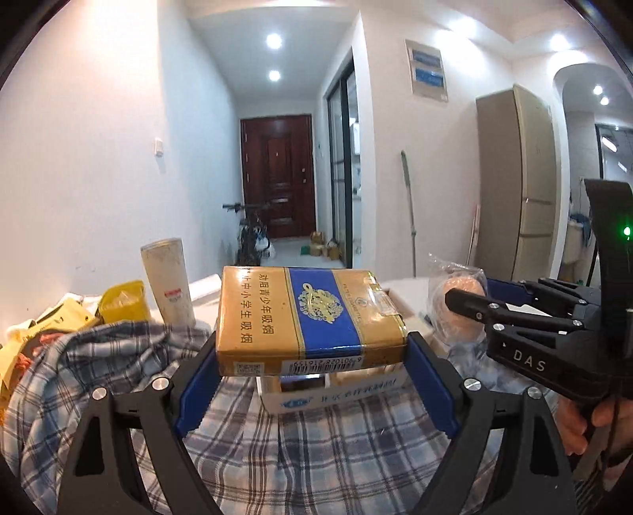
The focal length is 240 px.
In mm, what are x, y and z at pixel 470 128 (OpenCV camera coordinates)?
(1200, -1084, 1381)

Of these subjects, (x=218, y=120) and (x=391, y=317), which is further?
(x=218, y=120)

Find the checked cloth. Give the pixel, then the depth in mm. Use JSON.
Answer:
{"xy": [317, 436], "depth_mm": 210}

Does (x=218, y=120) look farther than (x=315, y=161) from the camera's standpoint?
No

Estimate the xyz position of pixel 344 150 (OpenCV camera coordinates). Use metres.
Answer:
(0.298, -1.232, 2.355)

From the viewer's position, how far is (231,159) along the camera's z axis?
2908 millimetres

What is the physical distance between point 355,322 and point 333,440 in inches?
7.15

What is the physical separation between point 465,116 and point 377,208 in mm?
1102

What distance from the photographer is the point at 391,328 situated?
10.6cm

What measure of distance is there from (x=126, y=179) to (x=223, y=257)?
1.718 meters

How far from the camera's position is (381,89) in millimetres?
1244

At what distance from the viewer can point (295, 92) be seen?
2.997 meters

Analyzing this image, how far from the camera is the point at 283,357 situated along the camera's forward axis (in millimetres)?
88

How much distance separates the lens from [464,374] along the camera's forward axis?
24.2 cm

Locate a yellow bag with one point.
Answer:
(123, 301)

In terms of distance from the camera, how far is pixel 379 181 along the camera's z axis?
4.762 feet

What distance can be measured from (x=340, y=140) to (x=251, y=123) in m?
1.980

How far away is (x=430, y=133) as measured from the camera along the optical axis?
54.18 inches

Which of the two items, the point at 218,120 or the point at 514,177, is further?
the point at 218,120

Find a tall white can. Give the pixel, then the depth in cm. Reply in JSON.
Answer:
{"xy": [168, 281], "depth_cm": 36.4}
